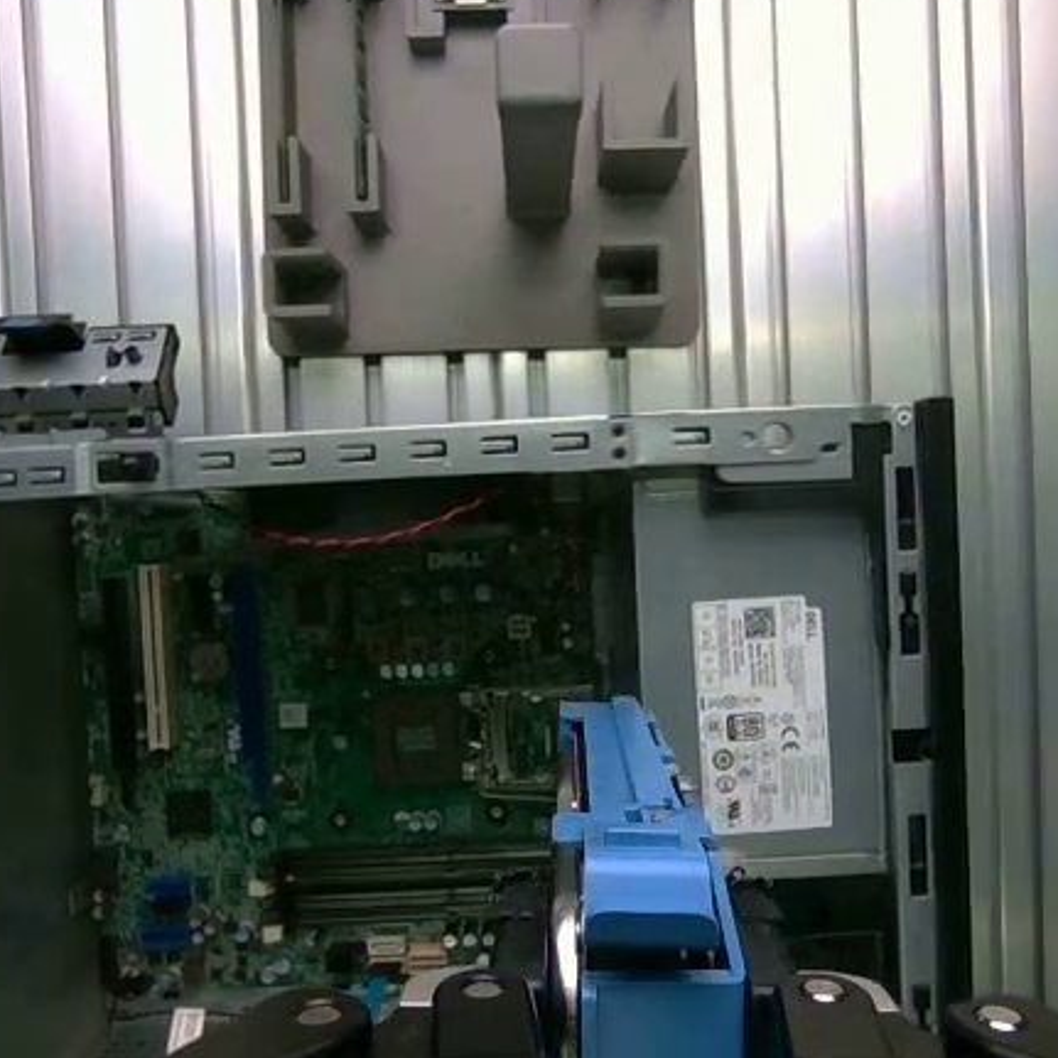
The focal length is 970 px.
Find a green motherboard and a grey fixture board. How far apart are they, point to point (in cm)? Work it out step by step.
Green motherboard: pixel (325, 710), depth ~ 45.4 cm
Grey fixture board: pixel (484, 190), depth ~ 46.0 cm
Difference in the image plane ~ 25.7 cm
Depth difference = 46.0 - 45.4 = 0.6 cm
Distance = sqrt(difference in the image plane**2 + depth difference**2) = sqrt(25.7**2 + 0.6**2) = 25.7 cm
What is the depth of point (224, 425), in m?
0.469
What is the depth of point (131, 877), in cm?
45.5
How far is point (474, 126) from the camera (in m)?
0.458
